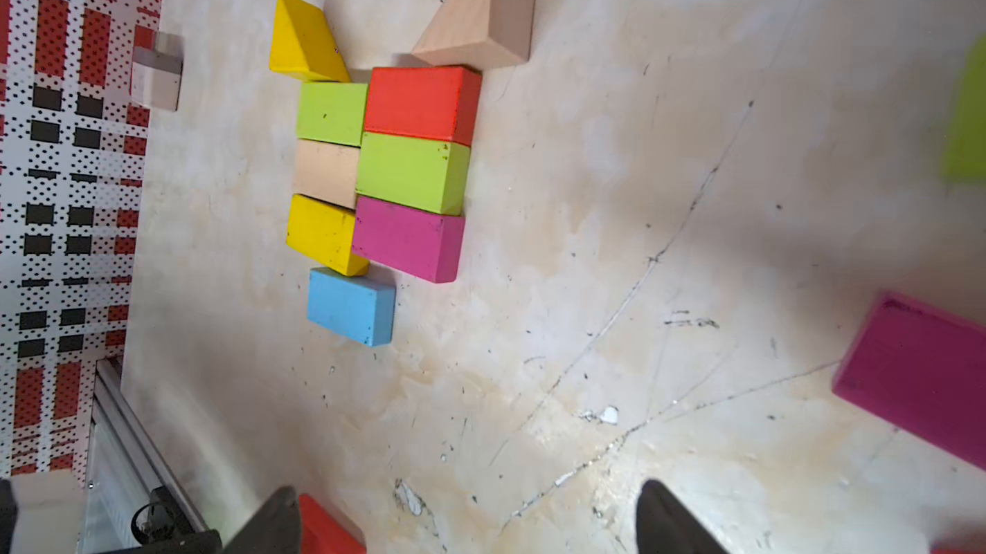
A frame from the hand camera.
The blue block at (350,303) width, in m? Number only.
0.03
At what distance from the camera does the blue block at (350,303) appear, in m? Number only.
0.25
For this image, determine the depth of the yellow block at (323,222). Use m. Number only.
0.26
